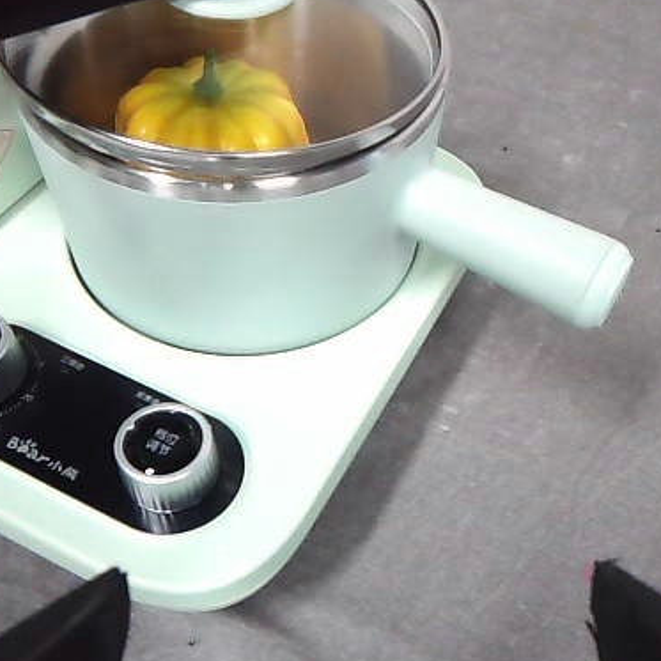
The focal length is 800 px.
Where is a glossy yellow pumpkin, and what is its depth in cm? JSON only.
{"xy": [224, 105], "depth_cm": 32.6}
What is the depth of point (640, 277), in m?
0.432
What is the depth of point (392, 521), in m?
0.341
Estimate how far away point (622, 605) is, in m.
0.106
